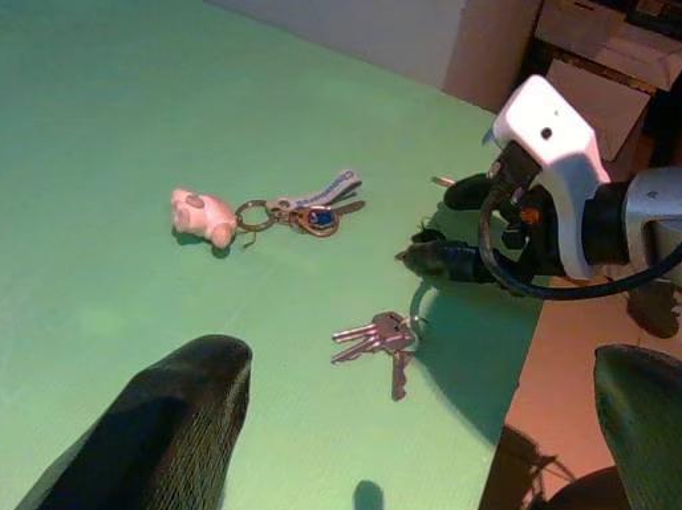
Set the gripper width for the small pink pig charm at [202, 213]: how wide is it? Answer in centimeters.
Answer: 2.6 centimeters
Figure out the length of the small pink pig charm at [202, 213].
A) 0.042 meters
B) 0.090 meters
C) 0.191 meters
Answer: A) 0.042 meters
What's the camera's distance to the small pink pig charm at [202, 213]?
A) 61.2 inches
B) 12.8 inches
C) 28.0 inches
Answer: B) 12.8 inches
